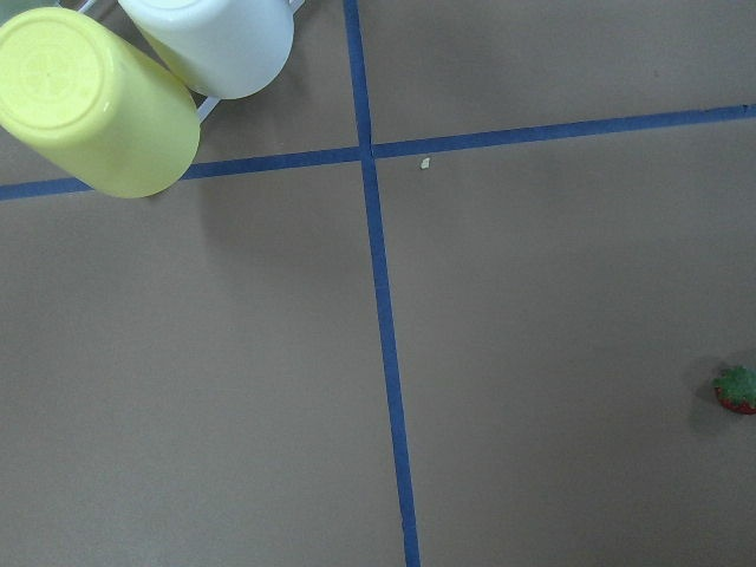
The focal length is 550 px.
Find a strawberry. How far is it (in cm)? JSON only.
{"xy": [736, 386], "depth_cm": 35.9}
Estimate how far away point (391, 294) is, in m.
0.375
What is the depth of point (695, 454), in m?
0.380
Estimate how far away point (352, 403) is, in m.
0.375
